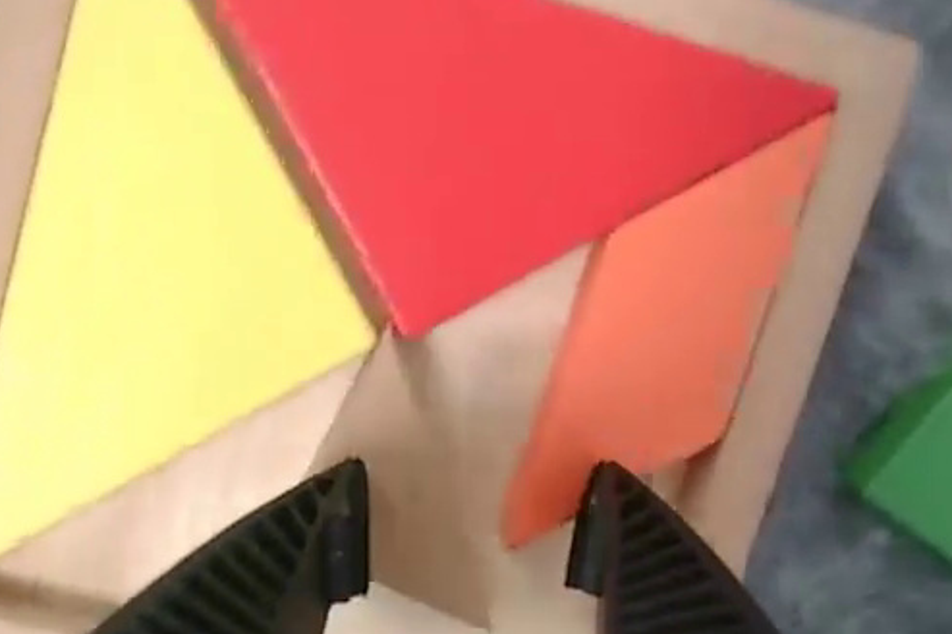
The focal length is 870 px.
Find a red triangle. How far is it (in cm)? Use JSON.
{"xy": [479, 122], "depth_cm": 12.1}
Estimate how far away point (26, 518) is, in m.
0.124
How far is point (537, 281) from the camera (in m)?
0.128
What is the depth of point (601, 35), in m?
0.121
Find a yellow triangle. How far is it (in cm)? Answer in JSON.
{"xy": [176, 292], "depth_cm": 12.1}
